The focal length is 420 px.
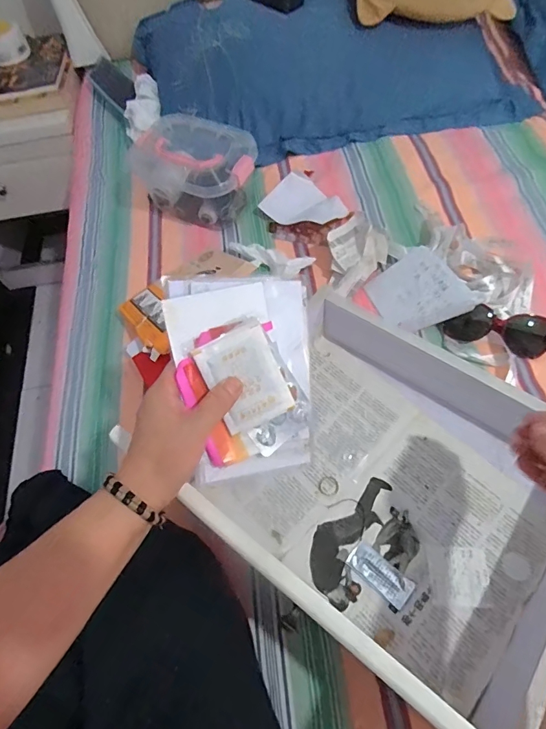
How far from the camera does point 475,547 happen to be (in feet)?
1.478

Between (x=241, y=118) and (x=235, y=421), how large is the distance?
662 millimetres

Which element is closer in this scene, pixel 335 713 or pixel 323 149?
pixel 335 713

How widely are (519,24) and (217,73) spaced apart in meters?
0.632

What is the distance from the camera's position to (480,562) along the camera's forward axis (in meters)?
0.443

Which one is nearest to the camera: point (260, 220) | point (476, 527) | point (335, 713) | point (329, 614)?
point (329, 614)

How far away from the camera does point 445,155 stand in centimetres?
75.6

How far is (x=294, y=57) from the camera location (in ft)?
2.563

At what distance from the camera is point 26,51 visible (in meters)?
0.952

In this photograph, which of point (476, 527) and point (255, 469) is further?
point (476, 527)

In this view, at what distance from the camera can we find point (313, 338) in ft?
1.910

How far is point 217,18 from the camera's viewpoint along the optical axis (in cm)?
79.2

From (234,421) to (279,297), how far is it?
11.5 cm

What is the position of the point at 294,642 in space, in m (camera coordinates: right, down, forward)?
(0.022, 0.288, 0.436)

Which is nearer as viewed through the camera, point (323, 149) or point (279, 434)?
point (279, 434)

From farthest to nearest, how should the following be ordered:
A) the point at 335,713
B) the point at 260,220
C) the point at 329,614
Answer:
the point at 260,220, the point at 335,713, the point at 329,614

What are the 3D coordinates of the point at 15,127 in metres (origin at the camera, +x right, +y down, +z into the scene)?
(-0.558, -0.513, 0.913)

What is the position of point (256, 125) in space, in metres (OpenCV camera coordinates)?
(-0.031, -0.449, 0.789)

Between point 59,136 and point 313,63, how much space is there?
0.598 metres

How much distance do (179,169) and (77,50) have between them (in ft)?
1.658

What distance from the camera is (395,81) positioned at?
0.792m

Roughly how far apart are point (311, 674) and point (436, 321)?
446 mm

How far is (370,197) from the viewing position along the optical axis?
2.392 feet
